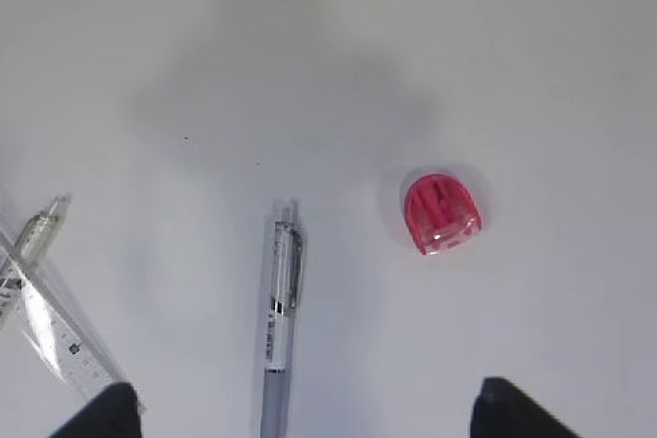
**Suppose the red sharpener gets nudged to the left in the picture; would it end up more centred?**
yes

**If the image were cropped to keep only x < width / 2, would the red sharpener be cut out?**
yes

